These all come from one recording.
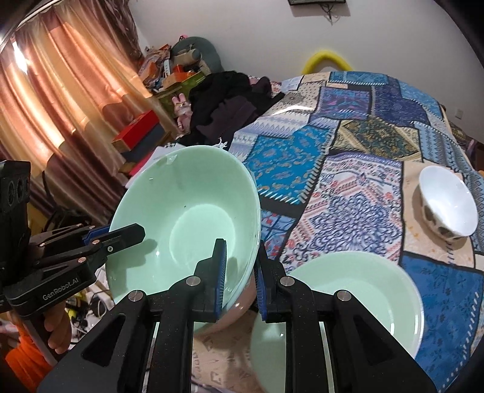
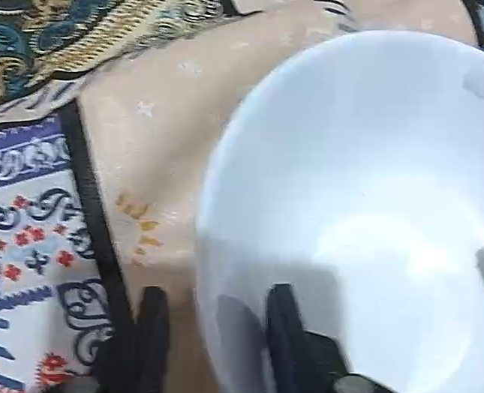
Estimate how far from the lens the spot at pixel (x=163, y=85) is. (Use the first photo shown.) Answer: 124.2 cm
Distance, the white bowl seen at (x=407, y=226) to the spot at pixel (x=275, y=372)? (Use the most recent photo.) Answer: 8.5 cm
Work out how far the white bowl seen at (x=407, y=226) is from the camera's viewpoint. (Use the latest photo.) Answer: 15.4 cm
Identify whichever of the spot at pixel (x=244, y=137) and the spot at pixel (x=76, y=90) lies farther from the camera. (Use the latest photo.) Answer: The spot at pixel (x=76, y=90)
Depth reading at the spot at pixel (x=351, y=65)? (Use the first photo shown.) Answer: 90.6 cm
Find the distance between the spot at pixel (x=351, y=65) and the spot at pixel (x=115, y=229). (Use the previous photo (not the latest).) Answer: 158.3 cm
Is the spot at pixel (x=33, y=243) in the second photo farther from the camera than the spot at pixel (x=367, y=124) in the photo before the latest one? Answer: No
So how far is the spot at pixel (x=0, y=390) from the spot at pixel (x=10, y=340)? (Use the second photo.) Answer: 1.6 cm
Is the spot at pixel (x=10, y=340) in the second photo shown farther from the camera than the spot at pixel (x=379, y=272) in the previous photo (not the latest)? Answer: No
